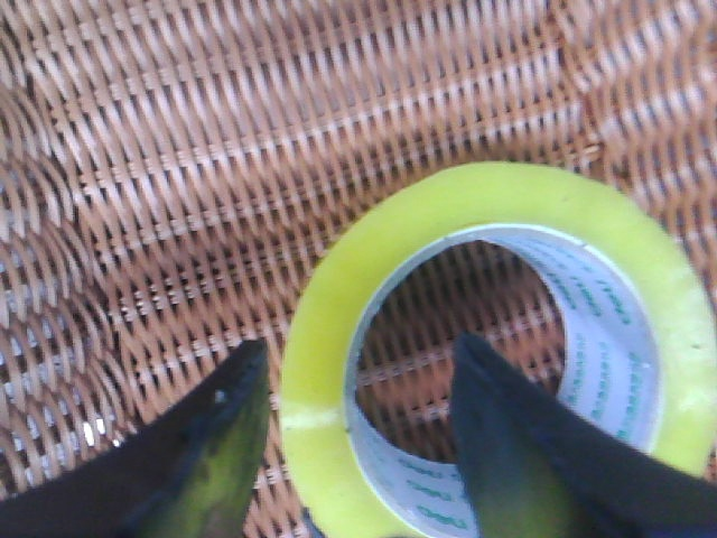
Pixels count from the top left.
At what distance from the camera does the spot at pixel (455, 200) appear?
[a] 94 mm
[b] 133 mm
b

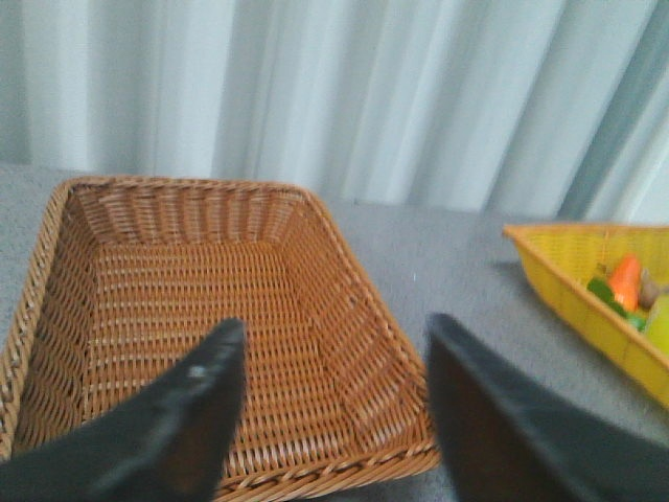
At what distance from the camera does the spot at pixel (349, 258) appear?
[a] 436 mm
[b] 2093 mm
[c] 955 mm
a

